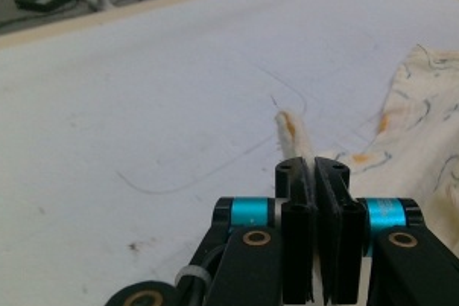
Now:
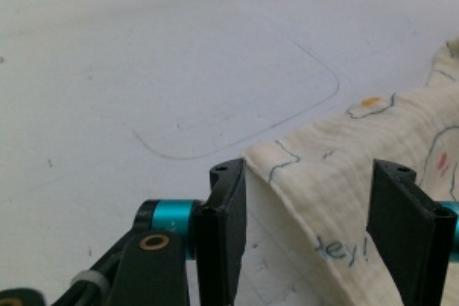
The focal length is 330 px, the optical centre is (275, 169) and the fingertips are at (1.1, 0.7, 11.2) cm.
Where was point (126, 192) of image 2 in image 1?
[114, 230]
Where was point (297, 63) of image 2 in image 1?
[266, 88]
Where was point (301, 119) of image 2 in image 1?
[272, 143]
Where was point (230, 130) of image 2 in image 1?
[206, 160]
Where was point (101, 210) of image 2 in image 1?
[92, 250]
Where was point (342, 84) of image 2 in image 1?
[309, 104]
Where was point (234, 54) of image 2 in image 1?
[207, 86]
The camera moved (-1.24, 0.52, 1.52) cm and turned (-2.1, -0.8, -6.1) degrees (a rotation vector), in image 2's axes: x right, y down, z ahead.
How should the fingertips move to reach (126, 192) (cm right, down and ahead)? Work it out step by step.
In image 1: (114, 230)
Lens distortion: small, but the point shifts too little to triangulate reliably
Estimated depth ≈ 15.4 cm
Right of the camera = (x − centre x) × depth ÷ focal length = (126 − 275) × 15.4 ÷ 330 = -7.0 cm
Down from the camera = (y − centre y) × depth ÷ focal length = (192 − 169) × 15.4 ÷ 330 = 1.1 cm
Offset = (right, down, depth) − fingertips = (-7.0, 1.1, 15.4) − (1.1, 0.7, 11.2) = (-8.1, 0.4, 4.2) cm
Between the fingers? no
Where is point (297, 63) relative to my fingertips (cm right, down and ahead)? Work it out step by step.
In image 1: (266, 88)
Lens distortion: small
Corrected for the turn = (266, 88) rotated by (2.1, 0.8, 6.1) degrees = (280, 75)
Parallax in x = 280 − 297 = -17 px
Pixels from centre = 280 − 275 = 5 px
Depth = (focal length × move right − pixels from centre × move ahead) ÷ parallax = (330 × (-1.24) − 5 × 1.52) ÷ (-17) = (-409.2 − 7.6) ÷ (-17) = -416.8 ÷ (-17) = 24.5 cm
Right of the camera = (x − centre x) × depth ÷ focal length = (297 − 275) × 24.5 ÷ 330 = 1.6 cm
Down from the camera = (y − centre y) × depth ÷ focal length = (63 − 169) × 24.5 ÷ 330 = -7.9 cm
Offset = (right, down, depth) − fingertips = (1.6, -7.9, 24.5) − (1.1, 0.7, 11.2) = (0.5, -8.6, 13.3) cm
Between the fingers? no
